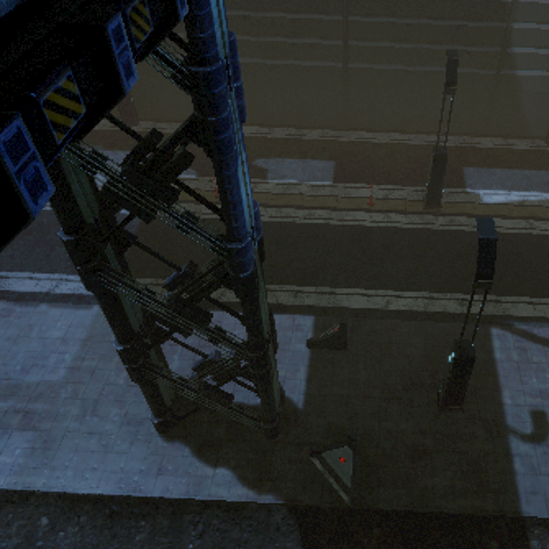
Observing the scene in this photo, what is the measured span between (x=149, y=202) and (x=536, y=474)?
10.5 metres

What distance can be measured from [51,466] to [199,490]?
349cm

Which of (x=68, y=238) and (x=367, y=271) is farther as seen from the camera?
(x=367, y=271)

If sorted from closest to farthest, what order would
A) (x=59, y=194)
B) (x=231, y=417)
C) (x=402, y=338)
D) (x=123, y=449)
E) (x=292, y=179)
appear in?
(x=59, y=194)
(x=231, y=417)
(x=123, y=449)
(x=402, y=338)
(x=292, y=179)

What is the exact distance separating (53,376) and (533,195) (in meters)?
16.3

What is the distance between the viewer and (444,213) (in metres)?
17.9

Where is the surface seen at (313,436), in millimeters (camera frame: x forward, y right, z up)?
(13366, 1067, -3809)

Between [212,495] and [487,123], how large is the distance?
55.4 ft

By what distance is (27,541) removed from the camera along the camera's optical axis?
1365 cm

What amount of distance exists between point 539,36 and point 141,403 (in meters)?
17.6

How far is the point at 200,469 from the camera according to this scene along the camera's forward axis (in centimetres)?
1324

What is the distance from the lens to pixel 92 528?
13453 mm

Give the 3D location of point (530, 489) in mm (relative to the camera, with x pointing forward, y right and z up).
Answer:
(11907, 5860, -4827)

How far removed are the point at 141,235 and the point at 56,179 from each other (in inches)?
412

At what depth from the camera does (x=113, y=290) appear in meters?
9.81

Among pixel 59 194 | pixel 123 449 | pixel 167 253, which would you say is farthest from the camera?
pixel 167 253

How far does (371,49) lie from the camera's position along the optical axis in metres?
18.6

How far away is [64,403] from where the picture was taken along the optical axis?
14.8m

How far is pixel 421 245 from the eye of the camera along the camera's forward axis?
55.8 feet

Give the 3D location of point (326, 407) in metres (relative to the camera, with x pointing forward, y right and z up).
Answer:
(13.80, 1.43, -3.25)

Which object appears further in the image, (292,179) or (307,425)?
(292,179)

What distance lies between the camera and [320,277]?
54.3 feet

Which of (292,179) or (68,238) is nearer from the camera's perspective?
(68,238)
